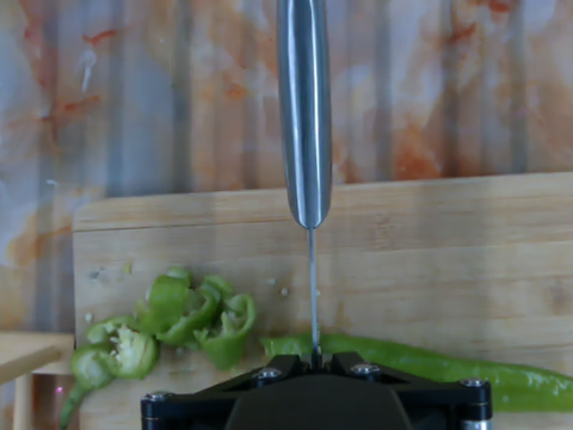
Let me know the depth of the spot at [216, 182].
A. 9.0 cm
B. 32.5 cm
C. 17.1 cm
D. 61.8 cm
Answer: B.
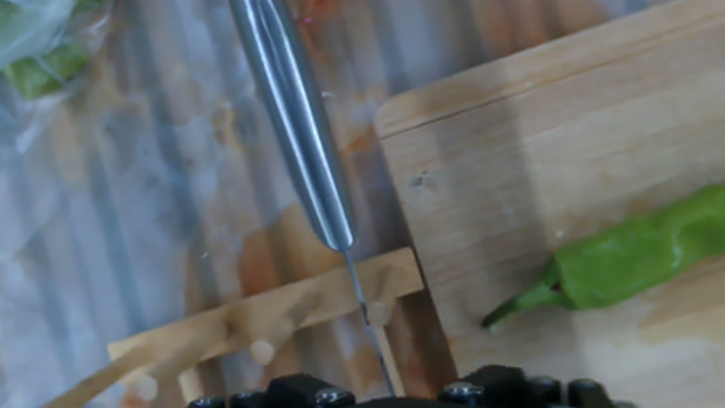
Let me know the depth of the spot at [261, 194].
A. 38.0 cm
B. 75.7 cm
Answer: A.
